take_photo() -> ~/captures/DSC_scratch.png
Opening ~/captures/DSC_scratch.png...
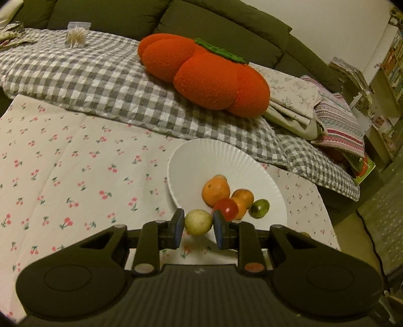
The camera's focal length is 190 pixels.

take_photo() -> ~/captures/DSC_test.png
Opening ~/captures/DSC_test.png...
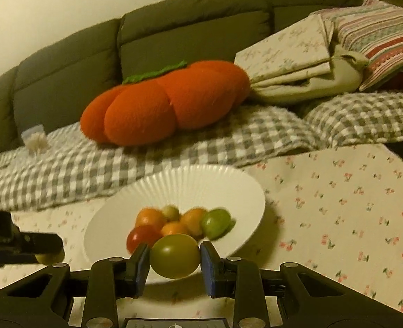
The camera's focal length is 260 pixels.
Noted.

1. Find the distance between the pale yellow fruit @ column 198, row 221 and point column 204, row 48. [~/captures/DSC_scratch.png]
About 37.9 centimeters.
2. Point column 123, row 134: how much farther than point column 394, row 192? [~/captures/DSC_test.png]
It's 16.2 centimeters farther away.
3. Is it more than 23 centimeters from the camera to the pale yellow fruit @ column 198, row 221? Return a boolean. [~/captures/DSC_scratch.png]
false
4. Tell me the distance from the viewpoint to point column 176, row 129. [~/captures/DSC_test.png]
The depth is 43.8 centimeters.
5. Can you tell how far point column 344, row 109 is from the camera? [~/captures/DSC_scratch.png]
60.9 centimeters or so.
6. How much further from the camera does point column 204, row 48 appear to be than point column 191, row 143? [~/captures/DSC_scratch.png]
5.0 centimeters behind.
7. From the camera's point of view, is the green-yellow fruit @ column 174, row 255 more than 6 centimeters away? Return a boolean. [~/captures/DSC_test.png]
true
